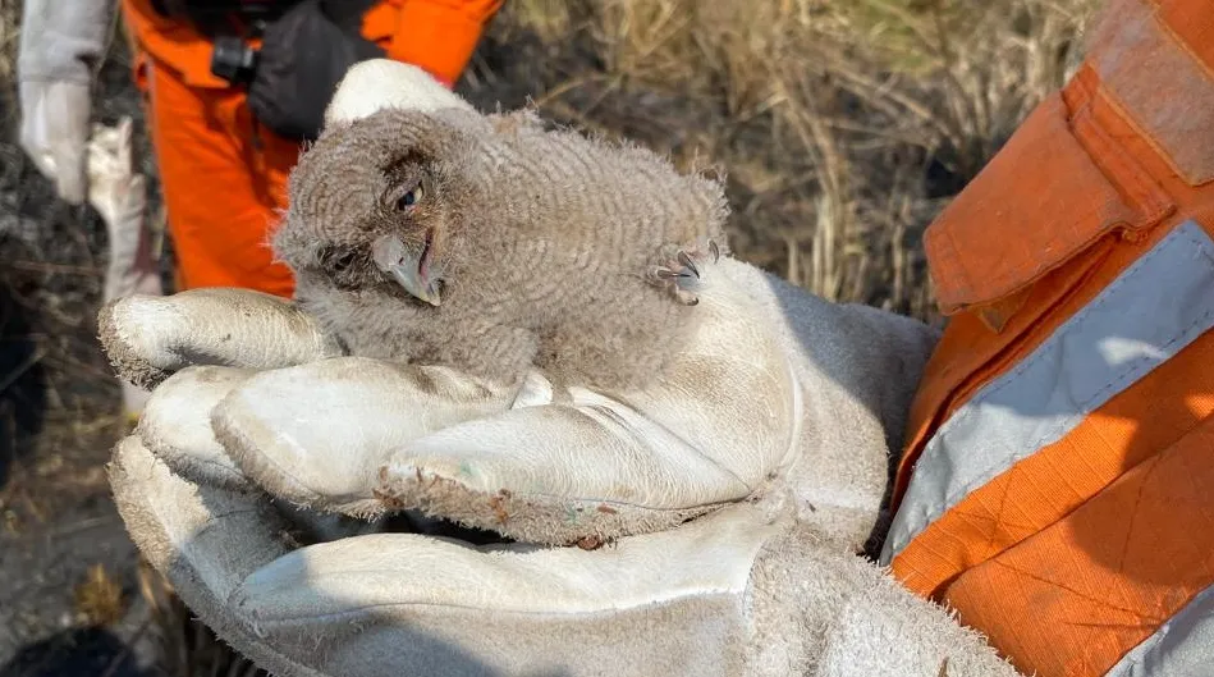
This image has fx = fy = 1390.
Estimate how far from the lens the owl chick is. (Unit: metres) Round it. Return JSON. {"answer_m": 0.38}
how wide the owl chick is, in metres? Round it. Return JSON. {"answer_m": 0.07}
